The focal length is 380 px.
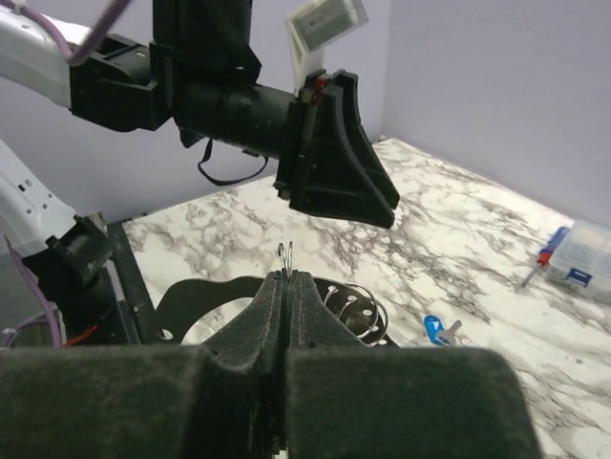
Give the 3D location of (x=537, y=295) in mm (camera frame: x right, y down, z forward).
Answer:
(333, 91, 539)

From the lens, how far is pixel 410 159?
907mm

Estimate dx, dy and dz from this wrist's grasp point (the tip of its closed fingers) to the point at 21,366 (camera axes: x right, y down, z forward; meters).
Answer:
(-0.019, -0.008, -0.117)

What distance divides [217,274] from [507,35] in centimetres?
67.1

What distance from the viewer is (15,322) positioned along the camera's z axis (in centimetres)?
52.8

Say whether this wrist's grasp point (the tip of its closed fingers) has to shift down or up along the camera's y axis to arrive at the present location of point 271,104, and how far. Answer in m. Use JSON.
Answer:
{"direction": "up", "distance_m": 0.118}

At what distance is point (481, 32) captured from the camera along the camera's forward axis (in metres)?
0.716

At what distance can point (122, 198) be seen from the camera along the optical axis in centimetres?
76.5

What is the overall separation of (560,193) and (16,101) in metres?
0.963

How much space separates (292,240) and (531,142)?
1.627 feet

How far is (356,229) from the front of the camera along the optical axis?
0.684 m

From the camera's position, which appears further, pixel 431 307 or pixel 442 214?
pixel 442 214

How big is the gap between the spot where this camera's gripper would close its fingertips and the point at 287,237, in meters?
0.524

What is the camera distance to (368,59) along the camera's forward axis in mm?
926

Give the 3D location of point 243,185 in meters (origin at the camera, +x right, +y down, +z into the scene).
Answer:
(-0.143, -0.102, 0.830)

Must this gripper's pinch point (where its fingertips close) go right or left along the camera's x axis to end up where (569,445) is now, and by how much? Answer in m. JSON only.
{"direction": "right", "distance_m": 0.270}

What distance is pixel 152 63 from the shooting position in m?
0.290

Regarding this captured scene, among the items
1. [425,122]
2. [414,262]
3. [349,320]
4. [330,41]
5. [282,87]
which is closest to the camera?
[330,41]

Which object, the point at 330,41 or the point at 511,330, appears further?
the point at 511,330

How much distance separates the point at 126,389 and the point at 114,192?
81.8 centimetres

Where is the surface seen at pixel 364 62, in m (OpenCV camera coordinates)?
(0.138, -0.420, 0.923)

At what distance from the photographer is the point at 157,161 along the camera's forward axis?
76.6 cm

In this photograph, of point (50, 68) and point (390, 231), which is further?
point (390, 231)

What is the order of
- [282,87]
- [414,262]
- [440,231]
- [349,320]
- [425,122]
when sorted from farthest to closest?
[425,122], [282,87], [440,231], [414,262], [349,320]

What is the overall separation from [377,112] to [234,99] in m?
0.806

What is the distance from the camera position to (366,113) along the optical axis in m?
1.006

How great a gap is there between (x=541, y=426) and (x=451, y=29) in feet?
2.406
